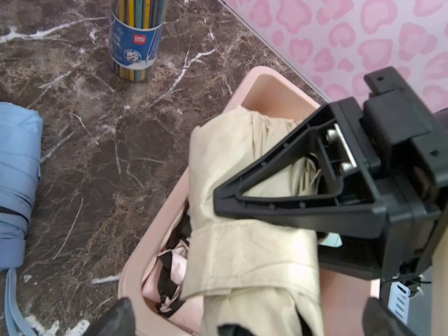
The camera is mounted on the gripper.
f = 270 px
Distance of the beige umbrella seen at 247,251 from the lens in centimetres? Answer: 12.1
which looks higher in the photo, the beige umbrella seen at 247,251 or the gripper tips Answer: the beige umbrella seen at 247,251
